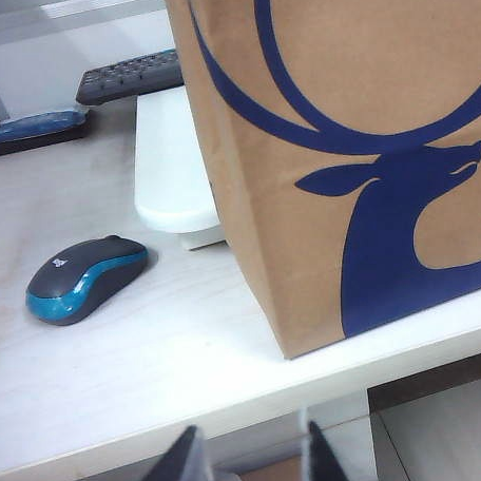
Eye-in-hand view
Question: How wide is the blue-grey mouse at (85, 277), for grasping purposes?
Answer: I'd say 5.0 centimeters.

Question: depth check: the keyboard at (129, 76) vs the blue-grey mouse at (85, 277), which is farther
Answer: The keyboard is deeper.

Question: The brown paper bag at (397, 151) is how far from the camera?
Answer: 23.7 centimeters.

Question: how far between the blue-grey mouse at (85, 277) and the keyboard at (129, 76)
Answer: They're about 36.6 centimeters apart.

